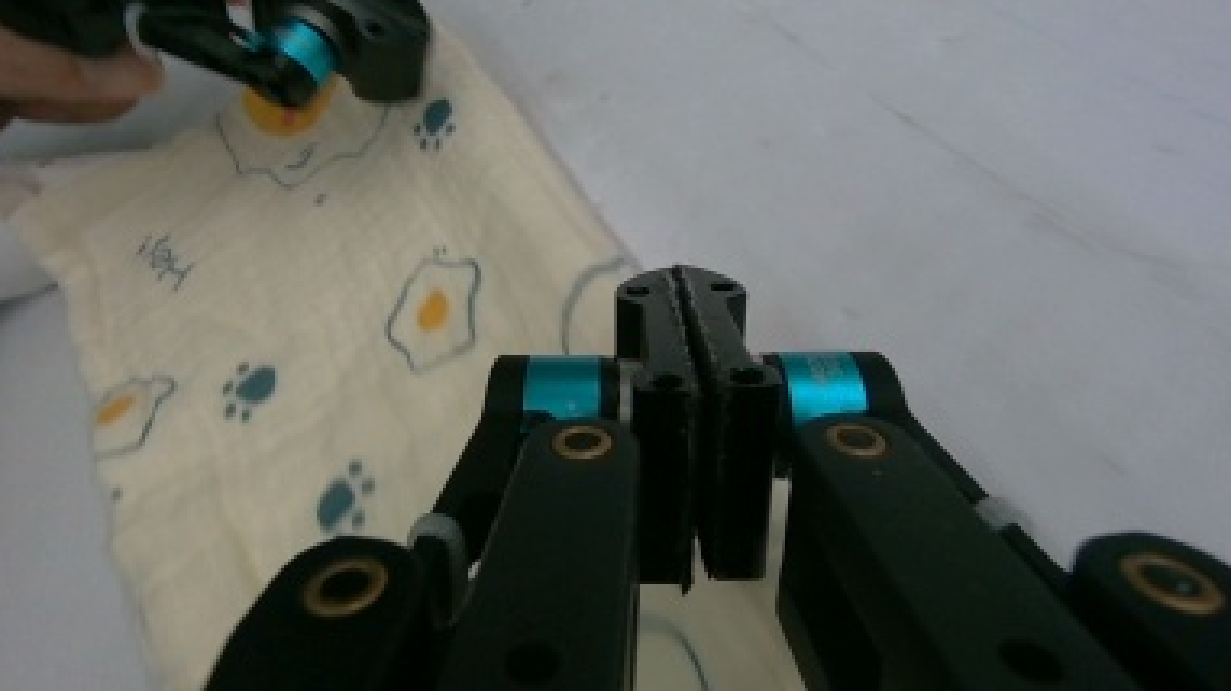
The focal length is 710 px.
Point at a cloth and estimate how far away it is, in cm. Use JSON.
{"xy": [308, 259], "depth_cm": 19.9}
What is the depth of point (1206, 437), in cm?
11.4
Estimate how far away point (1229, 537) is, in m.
0.107
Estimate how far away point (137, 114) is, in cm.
26.6
